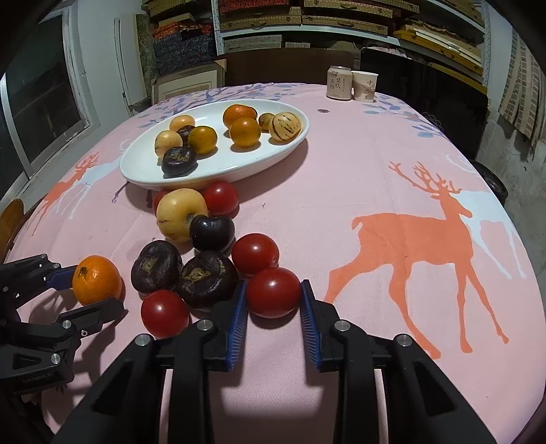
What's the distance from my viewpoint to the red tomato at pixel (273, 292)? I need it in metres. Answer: 0.106 m.
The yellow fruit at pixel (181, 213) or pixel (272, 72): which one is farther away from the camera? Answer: Pixel (272, 72).
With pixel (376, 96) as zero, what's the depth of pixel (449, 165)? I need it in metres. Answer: -0.259 m.
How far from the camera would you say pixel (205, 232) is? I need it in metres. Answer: 0.137 m.
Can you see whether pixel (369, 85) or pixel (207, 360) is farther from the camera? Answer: Pixel (369, 85).
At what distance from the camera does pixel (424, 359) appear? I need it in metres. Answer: 0.052 m.
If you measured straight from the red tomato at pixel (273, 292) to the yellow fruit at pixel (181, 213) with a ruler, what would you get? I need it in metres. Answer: 0.088 m.
